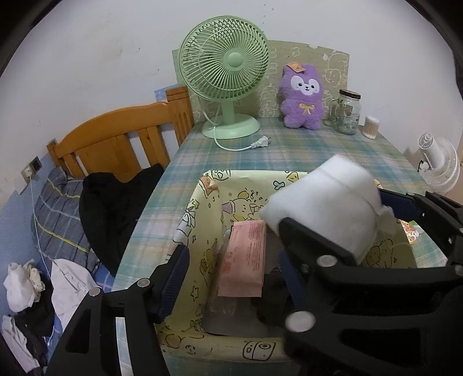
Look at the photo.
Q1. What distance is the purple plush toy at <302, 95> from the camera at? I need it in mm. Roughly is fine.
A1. 414 mm

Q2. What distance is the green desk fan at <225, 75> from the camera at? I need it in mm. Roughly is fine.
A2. 300 mm

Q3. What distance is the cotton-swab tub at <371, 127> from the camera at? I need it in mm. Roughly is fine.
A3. 418 mm

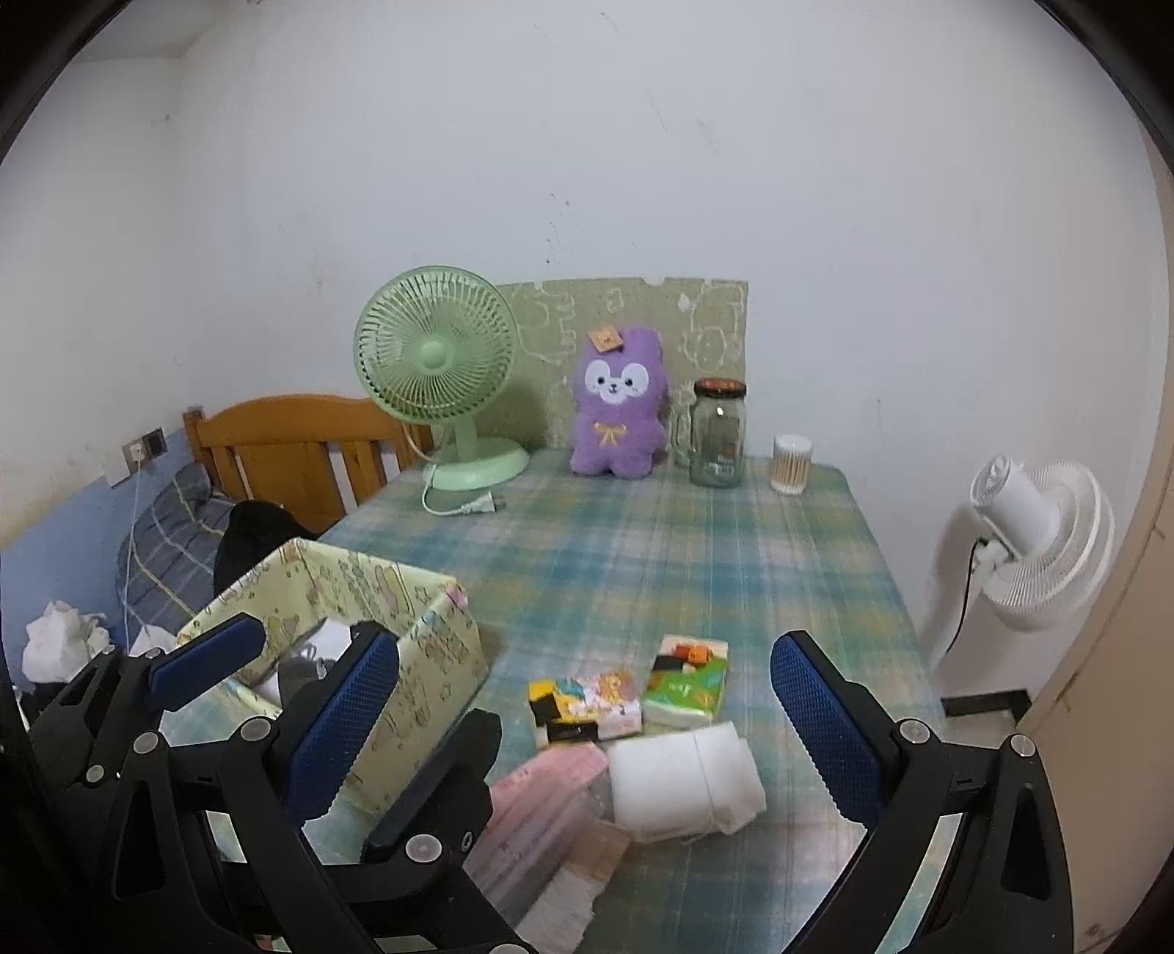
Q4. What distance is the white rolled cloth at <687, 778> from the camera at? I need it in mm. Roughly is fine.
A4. 229 mm

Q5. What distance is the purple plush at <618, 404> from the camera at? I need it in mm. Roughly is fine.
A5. 610 mm

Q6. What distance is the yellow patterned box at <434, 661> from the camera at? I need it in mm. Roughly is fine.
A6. 268 mm

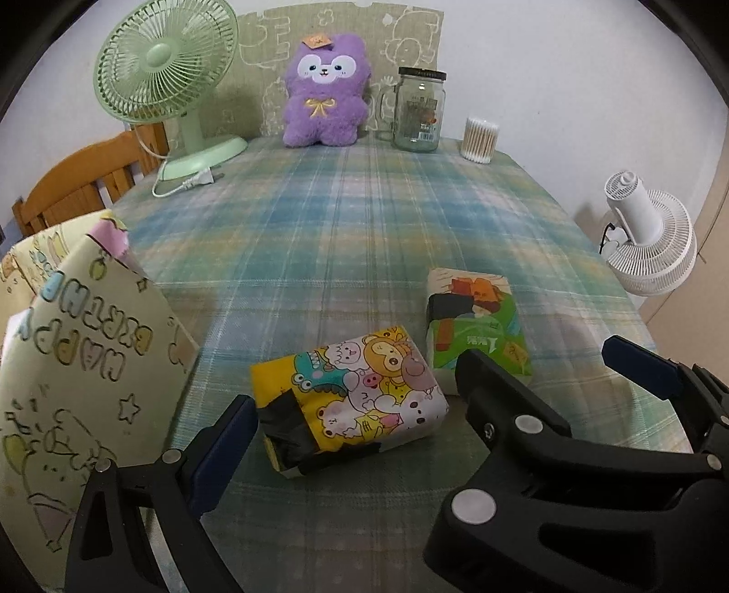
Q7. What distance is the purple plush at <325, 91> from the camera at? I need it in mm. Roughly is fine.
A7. 309 mm

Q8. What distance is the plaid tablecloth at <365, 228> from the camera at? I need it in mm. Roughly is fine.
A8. 224 mm

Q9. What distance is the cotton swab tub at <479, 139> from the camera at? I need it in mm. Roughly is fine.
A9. 351 mm

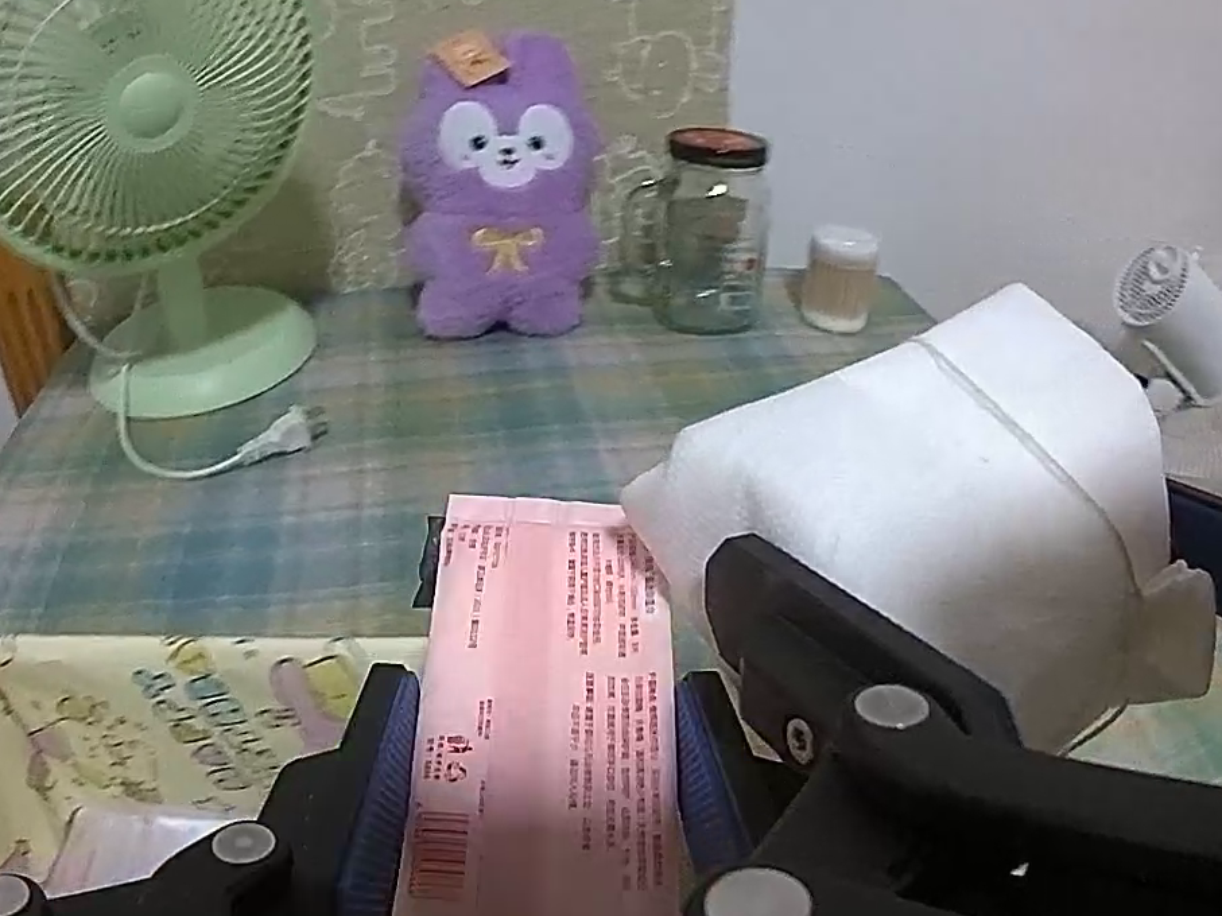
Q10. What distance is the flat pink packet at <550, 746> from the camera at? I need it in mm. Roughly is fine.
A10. 111 mm

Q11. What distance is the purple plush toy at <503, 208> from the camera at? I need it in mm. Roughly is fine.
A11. 536 mm

